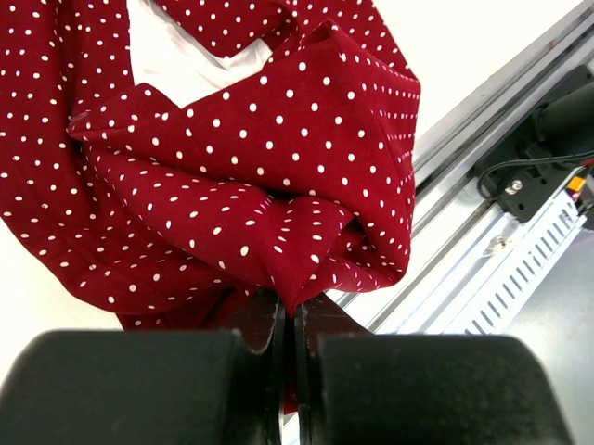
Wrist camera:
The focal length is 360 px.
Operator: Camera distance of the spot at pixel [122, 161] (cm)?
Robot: Approximately 16.4 cm.
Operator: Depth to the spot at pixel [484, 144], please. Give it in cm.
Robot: Approximately 33.7 cm.
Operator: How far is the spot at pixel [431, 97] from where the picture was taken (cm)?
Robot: Approximately 33.4 cm.
